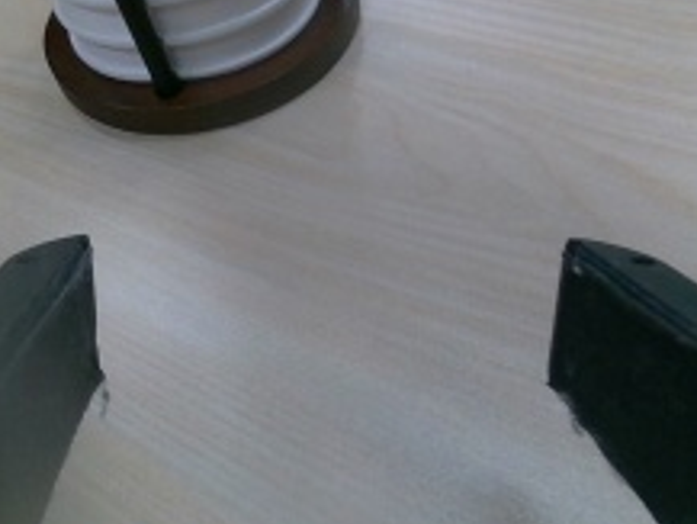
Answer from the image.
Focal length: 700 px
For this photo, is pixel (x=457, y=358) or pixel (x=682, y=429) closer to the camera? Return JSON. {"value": "pixel (x=682, y=429)"}
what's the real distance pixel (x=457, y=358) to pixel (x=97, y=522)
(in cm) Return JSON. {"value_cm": 8.4}
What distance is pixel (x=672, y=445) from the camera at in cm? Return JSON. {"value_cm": 8.1}
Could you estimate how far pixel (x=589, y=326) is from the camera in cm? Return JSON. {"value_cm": 9.5}
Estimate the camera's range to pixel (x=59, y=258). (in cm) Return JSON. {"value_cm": 9.0}
